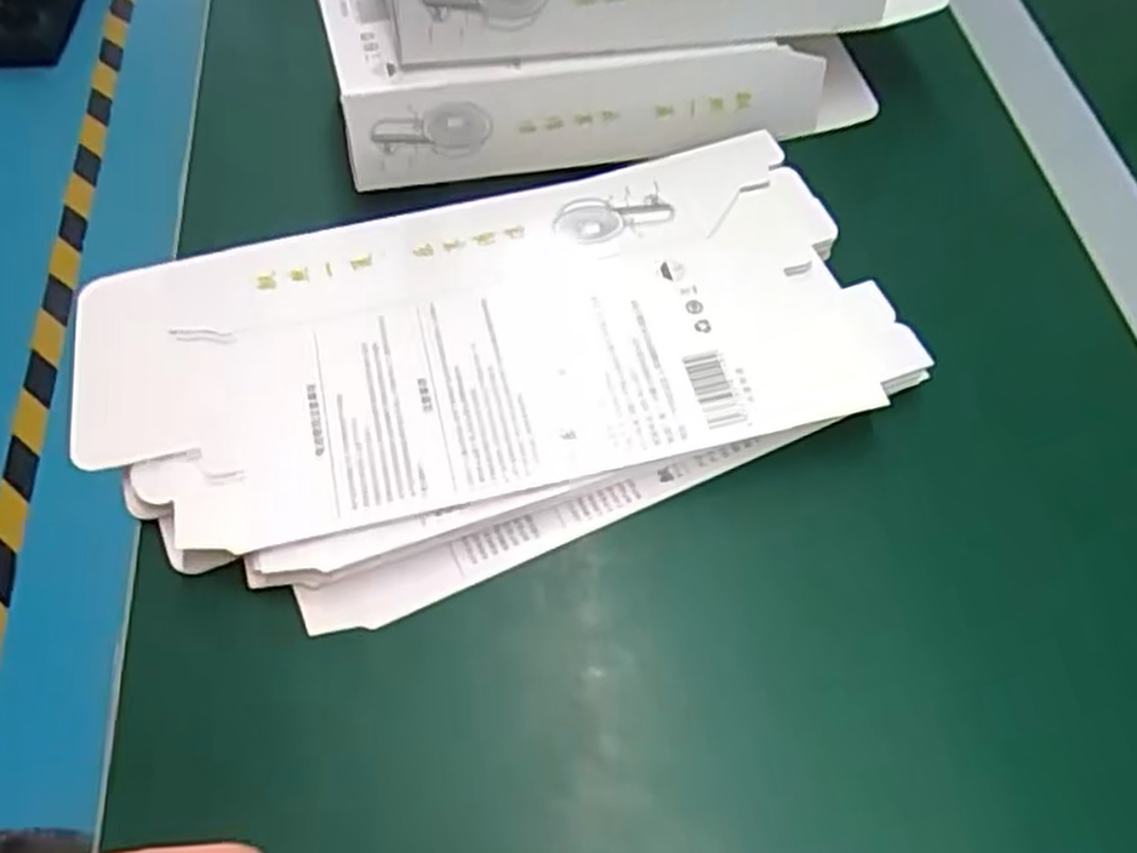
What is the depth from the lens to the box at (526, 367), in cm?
34.8
